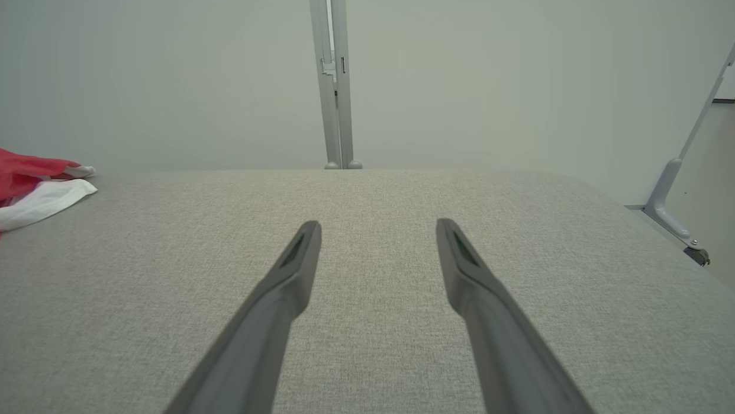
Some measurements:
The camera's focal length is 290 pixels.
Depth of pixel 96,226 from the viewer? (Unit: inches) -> 12.5 inches.
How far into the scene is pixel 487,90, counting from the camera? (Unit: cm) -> 68.3 centimeters.
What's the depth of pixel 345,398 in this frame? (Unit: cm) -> 17.4 centimeters.
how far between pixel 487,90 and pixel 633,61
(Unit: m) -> 0.342 meters.
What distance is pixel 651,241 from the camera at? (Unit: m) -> 0.293 meters.
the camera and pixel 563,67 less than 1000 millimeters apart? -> Yes.
